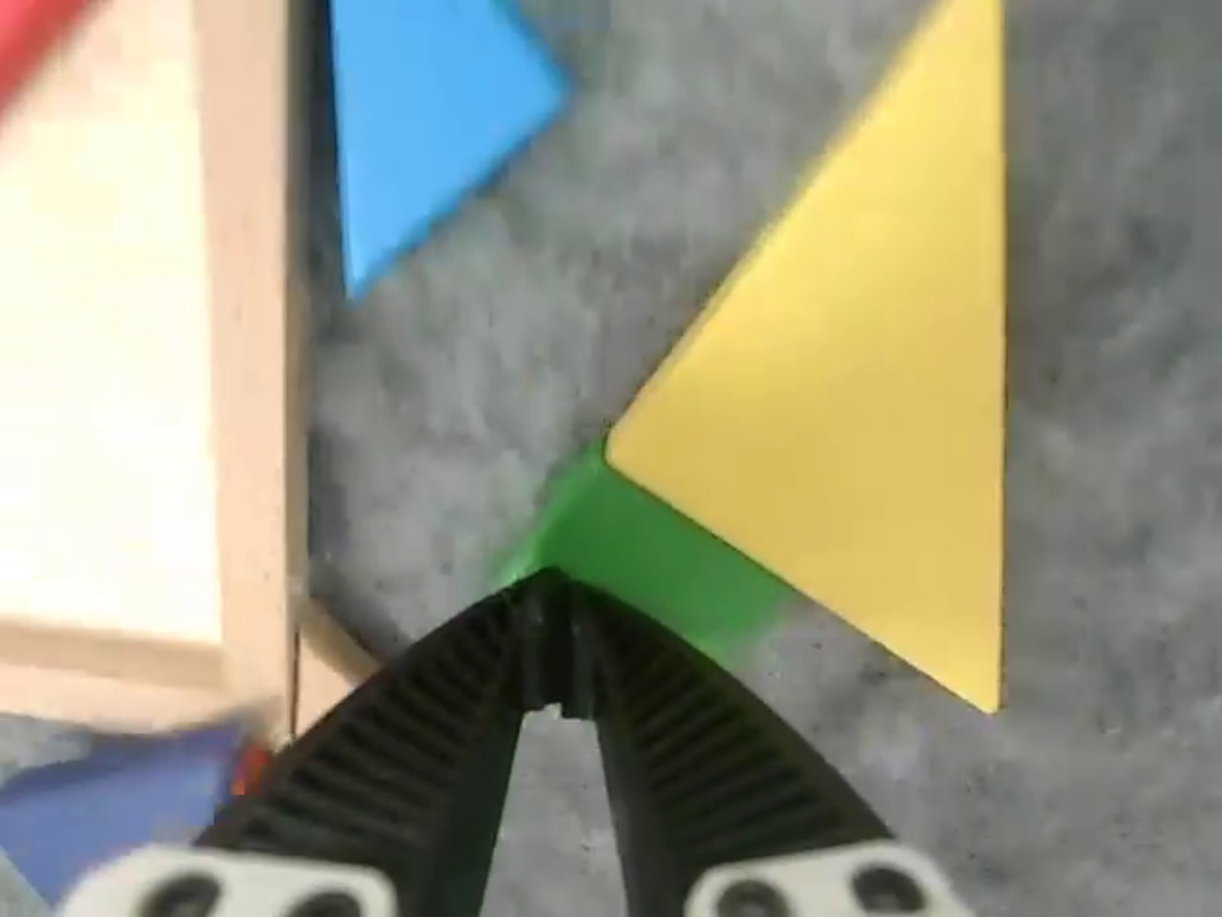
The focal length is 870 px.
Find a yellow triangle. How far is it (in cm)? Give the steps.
Pixel: (869, 423)
Endpoints: (670, 352), (1004, 356)
Apparent size = √((1004 - 670)² + (356 - 352)²) = 334 px
Real size ≈ 3.9 cm
Depth = focal length × real size / apparent size = 870 × 3.9 / 334 = 10.2 cm
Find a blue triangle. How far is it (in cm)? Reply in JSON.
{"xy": [422, 98], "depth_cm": 9.0}
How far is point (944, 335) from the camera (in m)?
0.102
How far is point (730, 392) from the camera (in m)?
0.106
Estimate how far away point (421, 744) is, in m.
0.090
